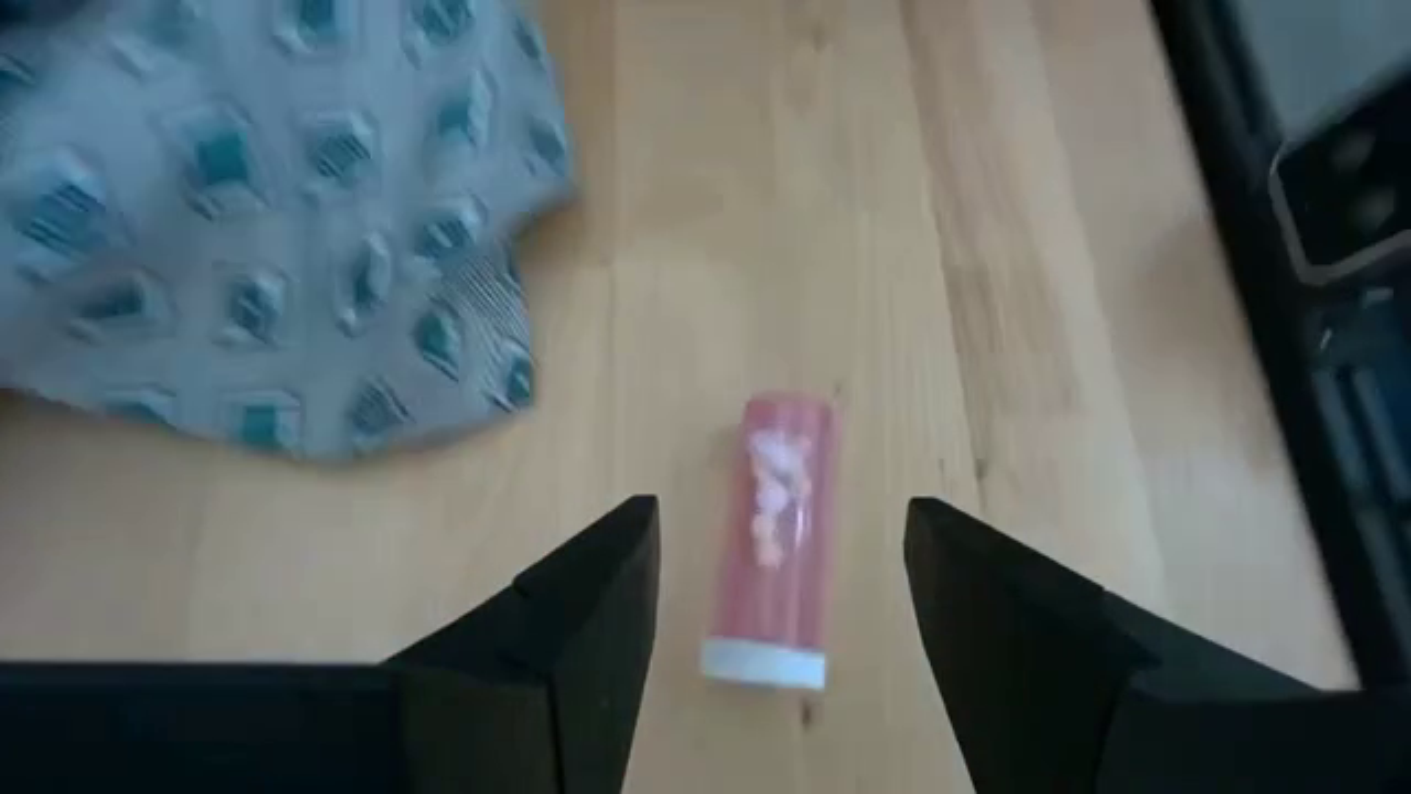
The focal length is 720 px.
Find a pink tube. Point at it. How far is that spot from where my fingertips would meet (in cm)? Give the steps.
Where the fingertips would meet: at (777, 529), depth: about 11.0 cm
Pink tube: at (761, 649), depth: about 15.0 cm
Forward = object depth - fingertip depth = 15.0 - 11.0 = 4.0 cm
Right of the fingertips: about 0.0 cm
Down from the fingertips: about 3.3 cm
Distance = sqrt(forward^2 + right^2 + down^2) = sqrt(4.0^2 + 0.0^2 + 3.3^2) = 5.2 cm
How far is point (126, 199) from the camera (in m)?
0.13
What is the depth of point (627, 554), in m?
0.08
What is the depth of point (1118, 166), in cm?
21.2
